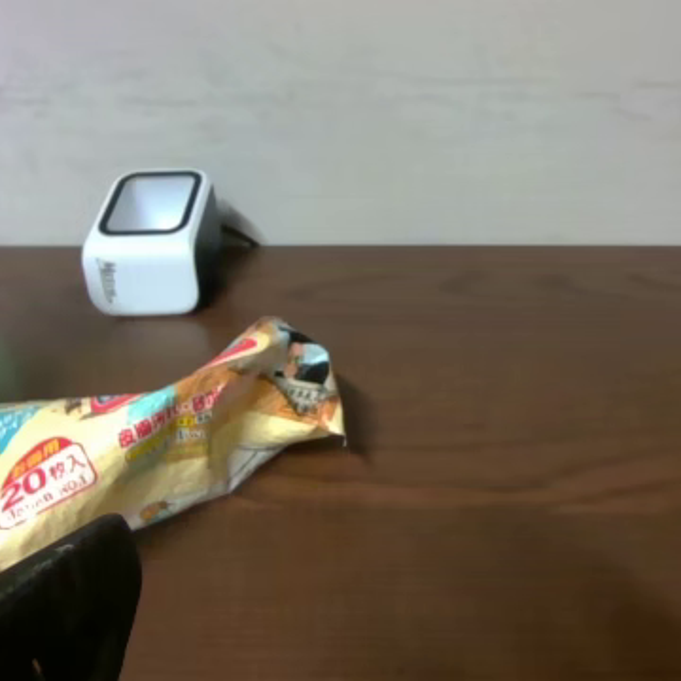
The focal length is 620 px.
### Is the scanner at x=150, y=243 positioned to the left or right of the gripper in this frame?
Left.

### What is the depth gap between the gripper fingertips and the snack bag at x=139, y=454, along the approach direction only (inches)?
Approx. 6.2 in.

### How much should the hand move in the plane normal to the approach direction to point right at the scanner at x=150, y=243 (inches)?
8.6 in to the left, 2.2 in down.

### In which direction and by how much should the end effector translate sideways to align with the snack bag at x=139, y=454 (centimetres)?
13.5 cm to the left.

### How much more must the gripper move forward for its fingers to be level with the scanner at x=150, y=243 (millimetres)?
Approx. 379 mm.

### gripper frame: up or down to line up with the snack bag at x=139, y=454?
Down.

